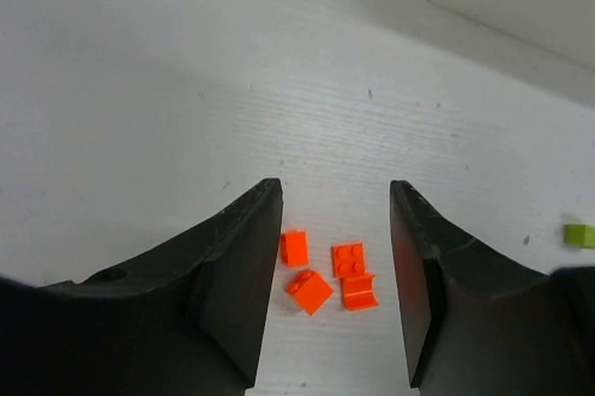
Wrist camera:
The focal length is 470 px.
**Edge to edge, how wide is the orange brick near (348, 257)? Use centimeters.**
Roughly 1.7 centimeters.

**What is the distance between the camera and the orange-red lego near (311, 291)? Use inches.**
Approximately 8.6 inches.

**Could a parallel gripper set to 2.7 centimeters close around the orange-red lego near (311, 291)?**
yes

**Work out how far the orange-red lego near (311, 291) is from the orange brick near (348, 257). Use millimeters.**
My estimate is 30 millimeters.

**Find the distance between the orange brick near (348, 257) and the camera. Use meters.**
Maybe 0.239 meters.

